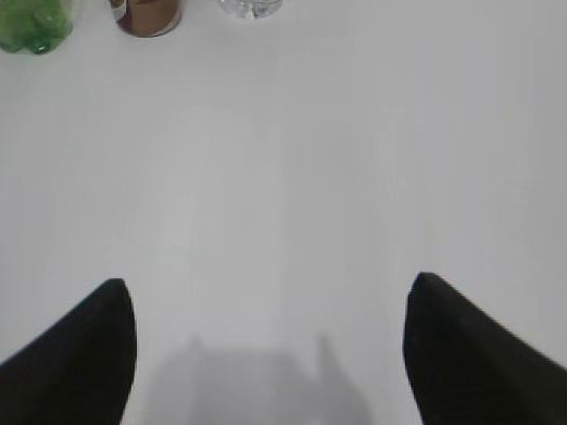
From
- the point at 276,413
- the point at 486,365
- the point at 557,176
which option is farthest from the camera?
the point at 557,176

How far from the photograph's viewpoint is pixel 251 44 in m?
0.430

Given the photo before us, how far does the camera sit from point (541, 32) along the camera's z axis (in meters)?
0.444

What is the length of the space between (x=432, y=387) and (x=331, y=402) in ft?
0.590

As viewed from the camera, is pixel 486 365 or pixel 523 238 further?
pixel 523 238

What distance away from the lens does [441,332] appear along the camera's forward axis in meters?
0.099

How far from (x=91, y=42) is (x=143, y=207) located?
0.172 m

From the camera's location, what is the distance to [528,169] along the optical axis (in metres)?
0.361

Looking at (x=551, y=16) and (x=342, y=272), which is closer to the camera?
(x=342, y=272)

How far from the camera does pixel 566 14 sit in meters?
0.457

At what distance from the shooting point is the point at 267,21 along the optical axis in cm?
44.7

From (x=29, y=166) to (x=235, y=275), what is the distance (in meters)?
0.162

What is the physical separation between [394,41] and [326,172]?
0.149m

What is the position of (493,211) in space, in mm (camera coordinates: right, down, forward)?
(133, -1, 341)

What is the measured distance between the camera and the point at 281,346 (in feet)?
0.949

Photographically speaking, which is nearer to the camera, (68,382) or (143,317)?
(68,382)

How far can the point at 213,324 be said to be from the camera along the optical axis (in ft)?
0.970

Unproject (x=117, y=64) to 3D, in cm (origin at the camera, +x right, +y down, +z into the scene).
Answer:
(-12.9, -11.5, 41.3)

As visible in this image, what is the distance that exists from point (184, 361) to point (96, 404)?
0.192 m

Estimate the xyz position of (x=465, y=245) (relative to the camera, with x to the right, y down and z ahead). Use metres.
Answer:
(0.111, 0.020, 0.327)

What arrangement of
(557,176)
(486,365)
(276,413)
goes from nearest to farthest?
(486,365) → (276,413) → (557,176)

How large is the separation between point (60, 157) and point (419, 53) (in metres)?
0.282

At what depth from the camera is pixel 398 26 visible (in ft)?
1.462
